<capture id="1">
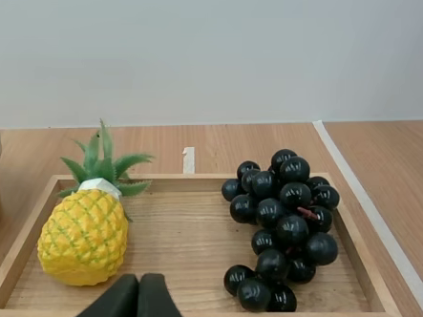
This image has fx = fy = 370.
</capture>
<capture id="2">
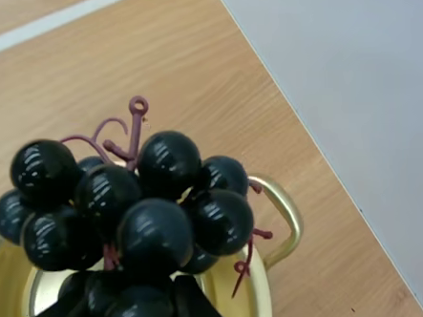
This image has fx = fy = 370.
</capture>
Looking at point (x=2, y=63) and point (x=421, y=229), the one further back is point (x=421, y=229).
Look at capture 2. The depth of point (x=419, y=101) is three hundred sixty-four millimetres.
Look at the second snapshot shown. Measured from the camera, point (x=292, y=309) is two hundred seventy-nine millimetres away.
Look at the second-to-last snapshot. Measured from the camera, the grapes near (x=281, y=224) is two hundred forty-one millimetres away.
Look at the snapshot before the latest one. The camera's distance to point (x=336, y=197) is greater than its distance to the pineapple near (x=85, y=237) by fifty-two millimetres.
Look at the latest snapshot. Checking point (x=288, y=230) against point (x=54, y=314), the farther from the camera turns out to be point (x=288, y=230).
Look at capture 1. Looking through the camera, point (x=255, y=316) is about two hundred sixteen millimetres away.
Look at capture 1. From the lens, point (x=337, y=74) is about four hundred sixty-three millimetres away.
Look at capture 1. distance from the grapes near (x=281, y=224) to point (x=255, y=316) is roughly sixty millimetres
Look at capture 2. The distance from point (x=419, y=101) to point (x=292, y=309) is two hundred thirty millimetres.
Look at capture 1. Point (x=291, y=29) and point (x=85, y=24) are two hundred thirty-one millimetres apart.
